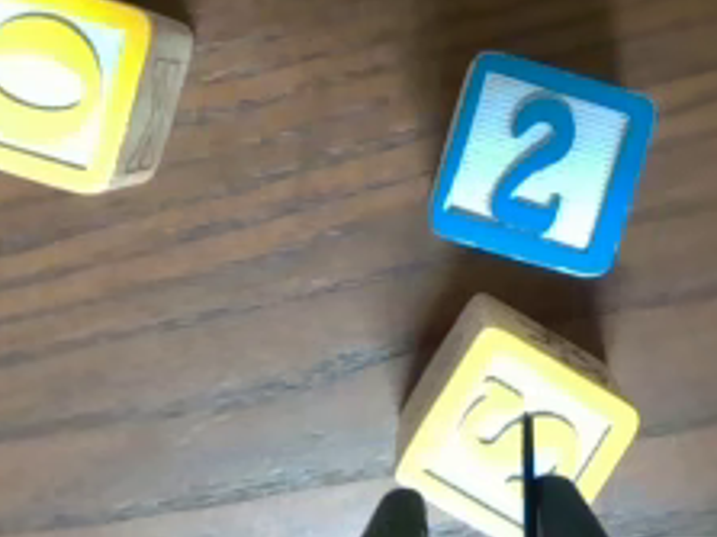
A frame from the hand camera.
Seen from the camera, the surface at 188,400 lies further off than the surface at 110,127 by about 4 centimeters.
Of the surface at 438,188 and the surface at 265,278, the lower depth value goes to the surface at 438,188.
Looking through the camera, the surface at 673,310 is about 19 centimeters away.
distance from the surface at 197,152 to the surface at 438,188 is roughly 5 centimeters
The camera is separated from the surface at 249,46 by 19 centimeters.
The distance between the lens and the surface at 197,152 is 19 centimeters.
